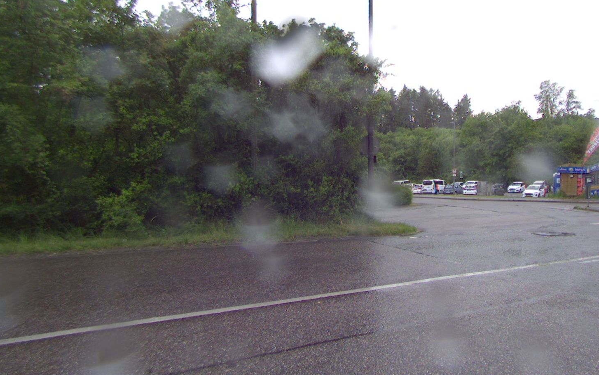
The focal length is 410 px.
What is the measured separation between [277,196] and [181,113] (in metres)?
3.32

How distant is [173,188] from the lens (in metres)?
12.5

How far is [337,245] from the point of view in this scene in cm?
1127

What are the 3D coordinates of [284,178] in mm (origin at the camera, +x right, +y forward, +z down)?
(-388, 10937, -222)

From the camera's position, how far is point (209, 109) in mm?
9099

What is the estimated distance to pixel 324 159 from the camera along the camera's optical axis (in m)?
11.3

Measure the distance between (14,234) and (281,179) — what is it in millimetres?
5911

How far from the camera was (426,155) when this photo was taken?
235 feet

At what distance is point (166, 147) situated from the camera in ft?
32.9

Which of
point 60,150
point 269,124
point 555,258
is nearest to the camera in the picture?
point 555,258

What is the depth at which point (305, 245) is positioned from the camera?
10701 millimetres

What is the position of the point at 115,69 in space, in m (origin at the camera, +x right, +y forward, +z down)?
(-4.76, 11.06, -2.98)

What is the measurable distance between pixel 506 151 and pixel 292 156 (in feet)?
192

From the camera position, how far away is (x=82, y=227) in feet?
31.6

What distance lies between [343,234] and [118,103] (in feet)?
19.3

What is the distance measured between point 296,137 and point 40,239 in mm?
6403

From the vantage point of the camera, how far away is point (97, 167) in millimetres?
9993

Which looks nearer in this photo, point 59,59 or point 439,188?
point 59,59

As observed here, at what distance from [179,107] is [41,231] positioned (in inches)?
152

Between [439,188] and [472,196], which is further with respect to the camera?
[439,188]

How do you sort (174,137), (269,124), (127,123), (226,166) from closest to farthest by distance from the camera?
(127,123), (174,137), (226,166), (269,124)

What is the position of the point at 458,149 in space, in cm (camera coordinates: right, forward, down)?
(3095, 7640, -704)

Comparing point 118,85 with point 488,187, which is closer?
point 118,85
